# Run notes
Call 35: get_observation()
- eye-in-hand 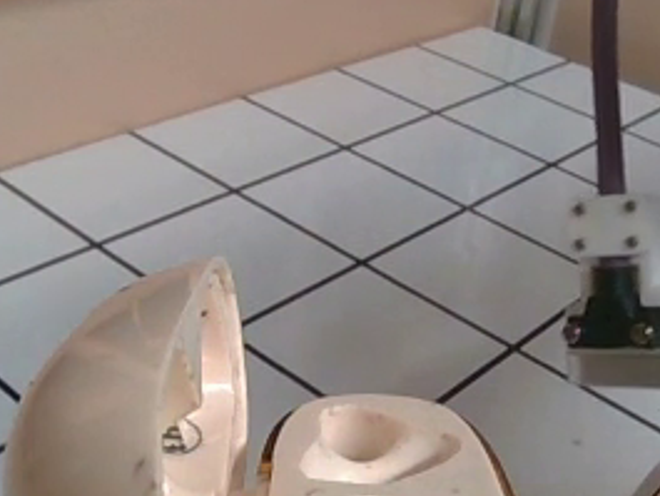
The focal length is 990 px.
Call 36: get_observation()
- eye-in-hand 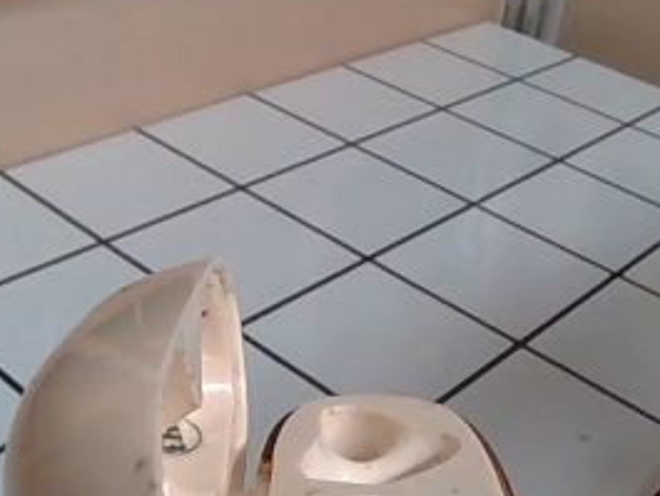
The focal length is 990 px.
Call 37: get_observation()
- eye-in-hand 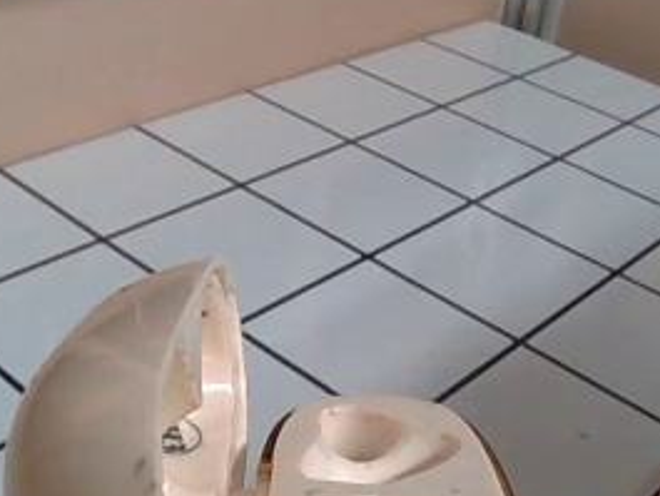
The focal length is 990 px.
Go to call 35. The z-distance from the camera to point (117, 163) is 60 cm.
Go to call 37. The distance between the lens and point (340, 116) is 69 cm.
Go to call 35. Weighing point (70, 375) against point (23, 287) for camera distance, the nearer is point (70, 375).
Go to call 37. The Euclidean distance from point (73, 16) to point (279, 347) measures 25 cm.
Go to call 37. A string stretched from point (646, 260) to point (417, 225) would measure 13 cm.
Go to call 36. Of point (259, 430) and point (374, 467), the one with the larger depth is point (259, 430).
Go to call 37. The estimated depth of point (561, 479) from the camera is 40 cm.
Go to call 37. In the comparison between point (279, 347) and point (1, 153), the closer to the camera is point (279, 347).
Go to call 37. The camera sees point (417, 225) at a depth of 57 cm.
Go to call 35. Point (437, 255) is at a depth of 55 cm.
